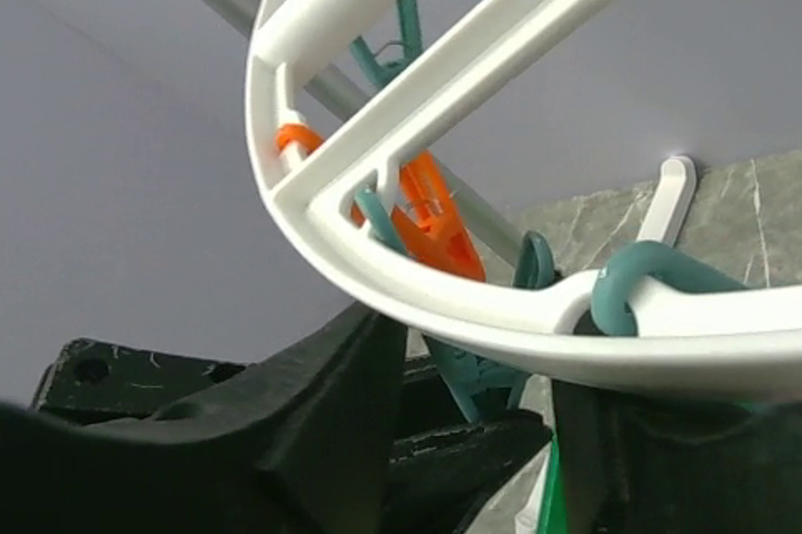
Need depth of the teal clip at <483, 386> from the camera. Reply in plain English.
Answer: About 160 millimetres from the camera.
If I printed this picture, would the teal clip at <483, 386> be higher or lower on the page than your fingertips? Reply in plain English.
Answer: In the picture, the teal clip at <483, 386> appears lower than the fingertips.
